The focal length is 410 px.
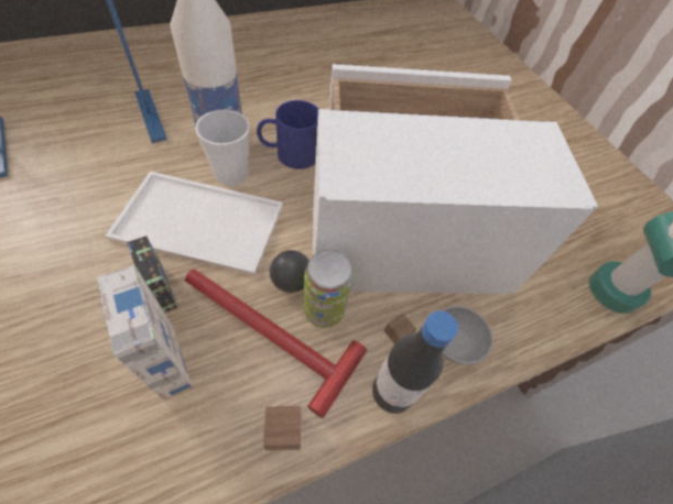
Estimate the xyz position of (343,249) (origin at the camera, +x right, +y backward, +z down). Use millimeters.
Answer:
(9, -548, -4)

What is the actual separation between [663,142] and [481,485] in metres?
1.12

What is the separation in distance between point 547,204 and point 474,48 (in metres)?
0.79

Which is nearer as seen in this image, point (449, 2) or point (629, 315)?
point (629, 315)

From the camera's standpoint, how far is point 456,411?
56.3 centimetres

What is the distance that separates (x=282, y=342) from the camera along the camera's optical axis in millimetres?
571

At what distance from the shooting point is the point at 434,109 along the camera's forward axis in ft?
2.27

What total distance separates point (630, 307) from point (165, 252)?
0.75 metres

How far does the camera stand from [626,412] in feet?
4.89

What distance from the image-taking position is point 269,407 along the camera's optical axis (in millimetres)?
503

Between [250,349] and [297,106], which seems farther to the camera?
[297,106]

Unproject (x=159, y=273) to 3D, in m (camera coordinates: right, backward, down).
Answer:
(-0.236, -0.543, 0.029)

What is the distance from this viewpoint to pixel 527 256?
57.7cm

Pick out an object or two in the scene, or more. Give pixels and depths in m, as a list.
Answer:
- cube [282,428]: 0.491 m
- mug [292,140]: 0.731 m
- bowl [468,337]: 0.620 m
- hammer [288,343]: 0.570 m

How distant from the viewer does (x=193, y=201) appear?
2.366 feet

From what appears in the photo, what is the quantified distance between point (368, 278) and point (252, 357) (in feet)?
0.67

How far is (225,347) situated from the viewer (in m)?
0.58

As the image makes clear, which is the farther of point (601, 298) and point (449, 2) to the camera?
point (449, 2)
